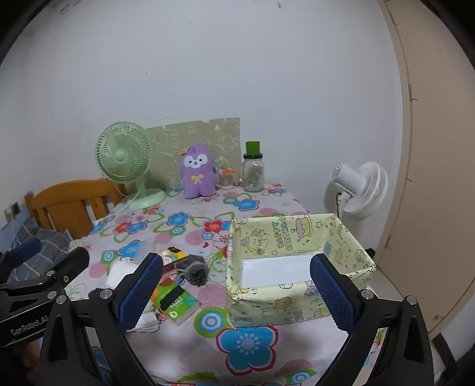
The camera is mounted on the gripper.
Operator: Estimate the camera's range to the green fan at [124, 146]. In mm, please. Digits only.
Robot: 491
Operator: Check whether the width of the purple plush toy at [200, 178] is under 200 mm. Yes or no?
Robot: Yes
Operator: What distance is the white fan at [365, 186] from the camera at? In mm, please. Digits only.
Robot: 655
Operator: Estimate the distance that separates the green fan at [124, 146] and the purple plush toy at [200, 178]. In mm, please. Digits only.
Robot: 299
